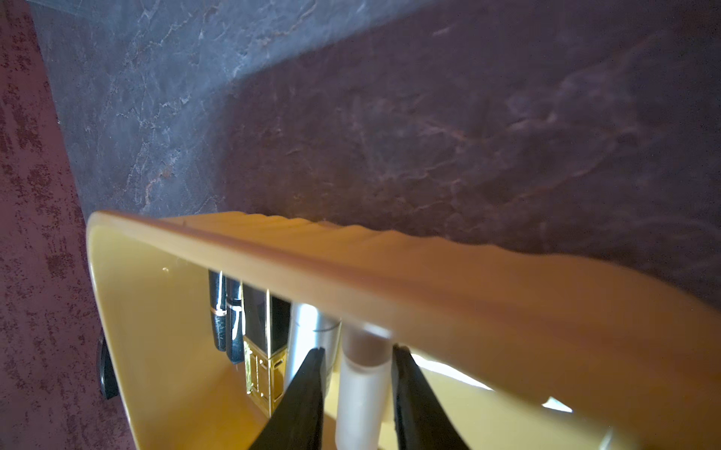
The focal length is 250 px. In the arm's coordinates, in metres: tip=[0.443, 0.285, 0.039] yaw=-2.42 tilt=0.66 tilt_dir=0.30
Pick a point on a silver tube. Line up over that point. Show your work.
Silver tube: at (308, 331)
Spot straight below the gripper: (359, 361)
Gap right in the picture ≈ -0.023 m
Gap up in the picture ≈ 0.004 m
Picture right, in the arm's axes = (cos(yaw), sin(yaw)) = (cos(-2.42), sin(-2.42)) = (-0.751, -0.661)
Picture up, in the arm's axes = (-sin(yaw), cos(yaw)) = (0.661, -0.751)
Move = gap right · picture right + gap up · picture up = -0.023 · (-0.751, -0.661) + 0.004 · (0.661, -0.751) = (0.020, 0.012) m
Target = tip + move = (0.443, 0.285) + (0.020, 0.012) = (0.463, 0.297) m
Length of the move = √(0.020² + 0.012²) = 0.023 m
Lined up to begin with (within 0.02 m)? 0.023 ≥ 0.02, so no
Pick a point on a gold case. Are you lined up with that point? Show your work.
Gold case: at (265, 374)
Spot straight below the gripper: (359, 361)
Gap right in the picture ≈ -0.055 m
Gap up in the picture ≈ -0.030 m
Picture right, in the arm's axes = (cos(yaw), sin(yaw)) = (cos(-2.42), sin(-2.42)) = (-0.751, -0.661)
Picture up, in the arm's axes = (-sin(yaw), cos(yaw)) = (0.661, -0.751)
Move = gap right · picture right + gap up · picture up = -0.055 · (-0.751, -0.661) + (-0.030) · (0.661, -0.751) = (0.021, 0.059) m
Target = tip + move = (0.443, 0.285) + (0.021, 0.059) = (0.464, 0.344) m
Length of the move = √(0.021² + 0.059²) = 0.063 m
Lined up (within 0.02 m)? 0.063 ≥ 0.02, so no
